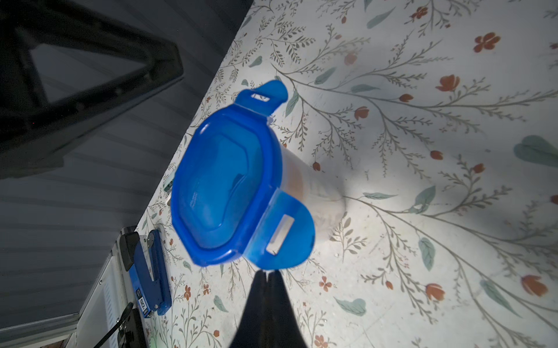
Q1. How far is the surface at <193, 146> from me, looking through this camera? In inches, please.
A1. Somewhere near 4.9 inches.

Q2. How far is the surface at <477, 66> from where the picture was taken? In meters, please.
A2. About 0.170 meters.

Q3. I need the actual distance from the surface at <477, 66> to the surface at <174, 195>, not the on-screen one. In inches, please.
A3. About 10.5 inches.

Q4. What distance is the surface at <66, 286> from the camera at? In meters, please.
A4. Around 0.495 meters.

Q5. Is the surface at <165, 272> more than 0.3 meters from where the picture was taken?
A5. yes

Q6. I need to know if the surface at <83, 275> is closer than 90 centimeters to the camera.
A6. yes

